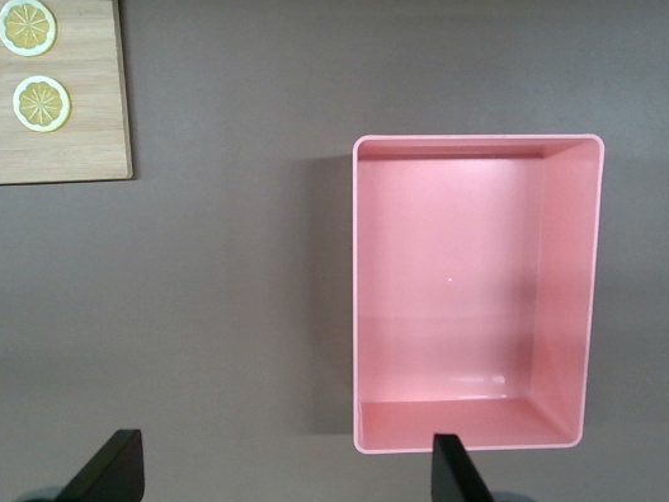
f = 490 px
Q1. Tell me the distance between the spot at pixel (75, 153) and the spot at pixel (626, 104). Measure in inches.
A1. 24.7 in

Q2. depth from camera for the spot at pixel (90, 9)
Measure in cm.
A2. 52.4 cm

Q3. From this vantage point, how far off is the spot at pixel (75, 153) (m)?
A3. 0.540 m

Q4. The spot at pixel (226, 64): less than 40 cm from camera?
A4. nope

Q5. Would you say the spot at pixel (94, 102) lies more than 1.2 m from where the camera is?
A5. nope

